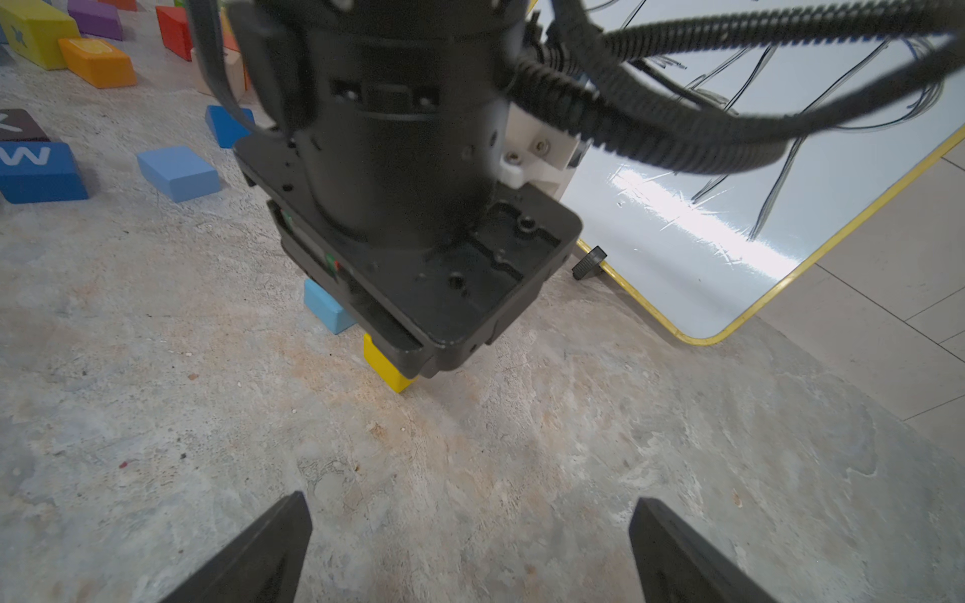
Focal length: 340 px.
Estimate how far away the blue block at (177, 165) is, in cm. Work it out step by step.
True span: about 3.7 cm
Edge pixels: (172, 146), (186, 200)
Span in the image = sqrt((186 - 172)^2 + (200 - 146)^2) = 56 px
Depth = focal length * true span / span in the image = 340 * 3.7 / 56 = 22.5 cm
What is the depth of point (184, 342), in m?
0.168
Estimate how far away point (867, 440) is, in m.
0.334
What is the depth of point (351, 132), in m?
0.069
